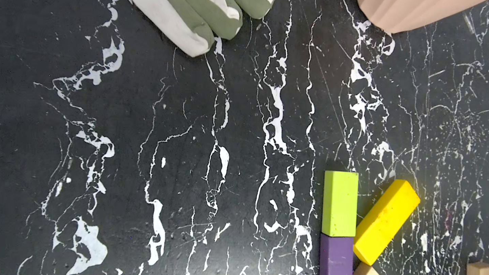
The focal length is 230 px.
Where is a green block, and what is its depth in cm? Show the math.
Location: (342, 182)
Opposite edges: (322, 203), (357, 204)
Apparent size = sqrt((357 - 322)**2 + (204 - 203)**2) = 35 px
True size ~ 3.4 cm
Distance = focal length * true size / apparent size = 230 * 3.4 / 35 = 22.3 cm
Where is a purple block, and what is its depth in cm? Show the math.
Location: (335, 273)
Opposite edges: (319, 268), (352, 269)
Apparent size = sqrt((352 - 319)**2 + (269 - 268)**2) = 33 px
True size ~ 3.3 cm
Distance = focal length * true size / apparent size = 230 * 3.3 / 33 = 23.0 cm
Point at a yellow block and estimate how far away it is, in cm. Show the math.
Location: (390, 213)
Opposite edges: (357, 255), (411, 185)
Apparent size = sqrt((411 - 357)**2 + (255 - 185)**2) = 88 px
True size ~ 9.4 cm
Distance = focal length * true size / apparent size = 230 * 9.4 / 88 = 24.6 cm
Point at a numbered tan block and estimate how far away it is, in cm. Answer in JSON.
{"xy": [481, 272], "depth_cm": 27.2}
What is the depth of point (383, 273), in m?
0.257
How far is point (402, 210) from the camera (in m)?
0.246
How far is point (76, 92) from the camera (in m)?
0.188
